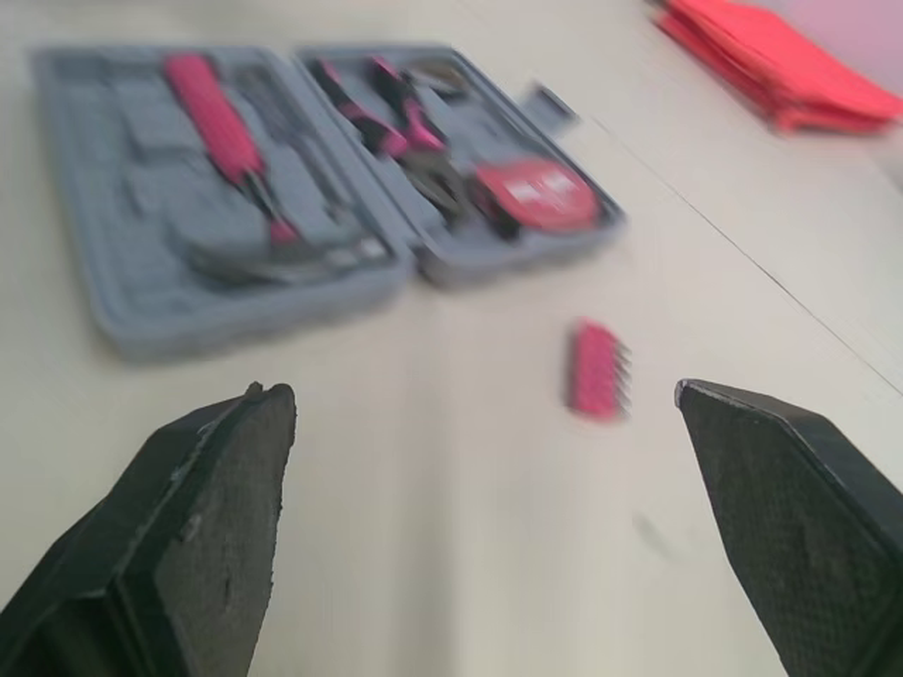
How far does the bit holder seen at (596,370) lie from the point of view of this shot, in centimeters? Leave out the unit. 22.9
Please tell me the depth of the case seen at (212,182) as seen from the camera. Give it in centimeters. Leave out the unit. 25.2
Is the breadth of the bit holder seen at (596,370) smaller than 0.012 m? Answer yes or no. no
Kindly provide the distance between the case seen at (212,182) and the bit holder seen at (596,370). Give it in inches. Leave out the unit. 7.5
